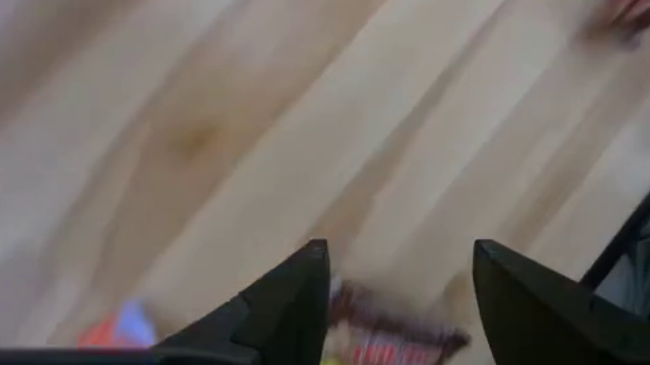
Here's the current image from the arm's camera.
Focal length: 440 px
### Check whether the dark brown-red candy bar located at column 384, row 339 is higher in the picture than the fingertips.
No.

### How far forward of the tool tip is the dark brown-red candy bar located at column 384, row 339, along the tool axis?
Roughly 8.2 centimetres ahead of the tips.

